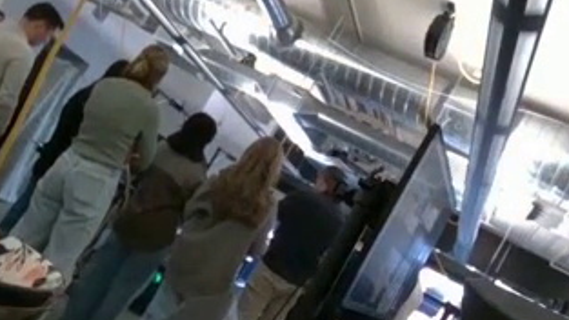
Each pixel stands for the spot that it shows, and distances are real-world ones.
Operator: Find the distance between point (140, 255) and point (28, 317).
Robot: 9.9 ft.
Operator: Estimate, in the real 3D scene, the distance from point (535, 99) to point (126, 28).
Robot: 10.2 ft.
Operator: Of point (28, 317) and point (122, 13), which lies nearer to the camera?
Robot: Point (28, 317).
Operator: camera to point (126, 28) distance pls
Robot: 15.6 ft.
Operator: distance from camera to point (140, 255)?
Robot: 10.3 ft.
Operator: Relative to the camera, is point (435, 146) nearer than point (455, 131)?
Robot: Yes.
Operator: Estimate, in the real 3D scene, the distance from point (435, 146) to point (455, 131).
Robot: 8.1 ft.
